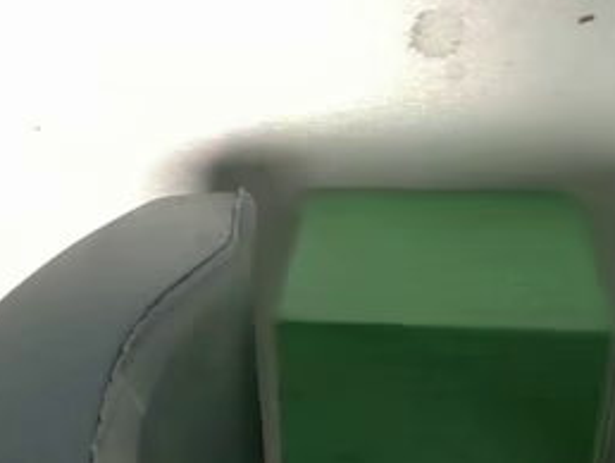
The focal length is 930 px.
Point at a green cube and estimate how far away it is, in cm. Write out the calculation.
Position in the image: (444, 316)
Opposite edges: (280, 377), (609, 377)
Span in the image = 609 − 280 = 329 px
True span ≈ 3.8 cm
Depth = focal length × true span / span in the image = 930 × 3.8 / 329 = 10.7 cm
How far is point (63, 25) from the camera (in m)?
0.139
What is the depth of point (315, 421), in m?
0.114
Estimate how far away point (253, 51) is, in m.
0.136
